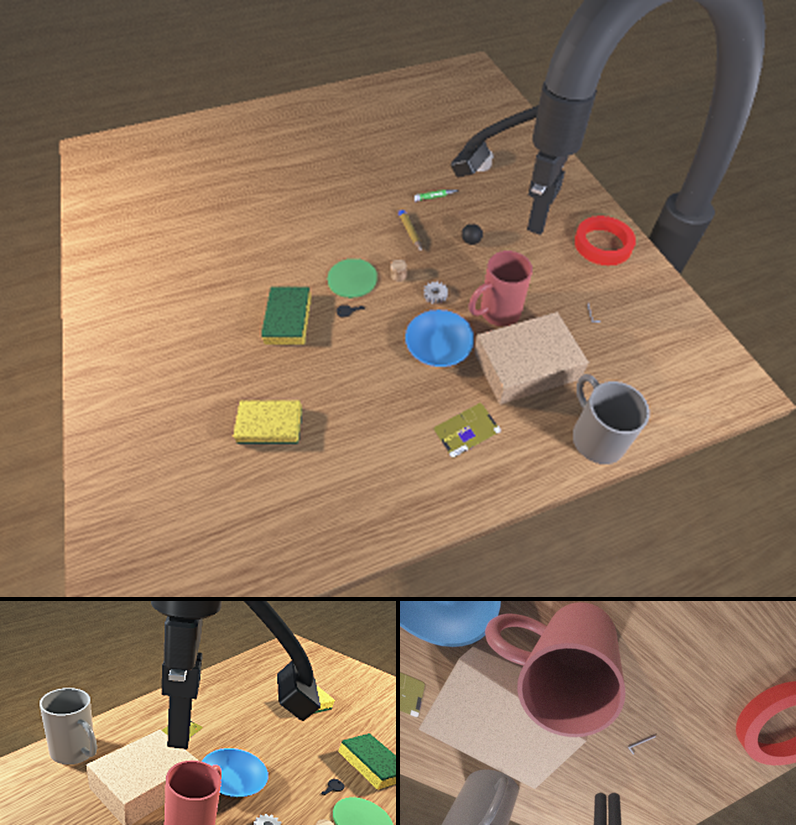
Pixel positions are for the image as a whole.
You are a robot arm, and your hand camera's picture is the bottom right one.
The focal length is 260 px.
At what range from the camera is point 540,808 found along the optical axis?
1.367 ft

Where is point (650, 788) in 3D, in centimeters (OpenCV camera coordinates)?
(7.8, 11.1, 38.7)

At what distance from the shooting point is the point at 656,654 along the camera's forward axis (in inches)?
10.66

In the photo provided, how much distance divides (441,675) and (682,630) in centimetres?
25.9

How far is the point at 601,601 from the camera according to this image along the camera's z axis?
0.796 feet

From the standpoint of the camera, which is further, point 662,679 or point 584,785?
point 584,785

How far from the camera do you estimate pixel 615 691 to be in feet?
0.639

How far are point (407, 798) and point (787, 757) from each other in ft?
6.552

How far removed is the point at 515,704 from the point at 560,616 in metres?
0.092

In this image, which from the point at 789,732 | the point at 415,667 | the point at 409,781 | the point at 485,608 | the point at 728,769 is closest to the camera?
the point at 485,608

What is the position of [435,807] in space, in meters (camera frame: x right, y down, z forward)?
(-1.044, 0.613, 1.691)

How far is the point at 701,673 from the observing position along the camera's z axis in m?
0.283

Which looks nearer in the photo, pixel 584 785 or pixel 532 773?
pixel 532 773

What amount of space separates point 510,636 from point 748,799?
5.904 ft

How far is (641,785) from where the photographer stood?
38.3cm

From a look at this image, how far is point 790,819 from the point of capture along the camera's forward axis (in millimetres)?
1721

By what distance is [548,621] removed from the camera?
9.97 inches
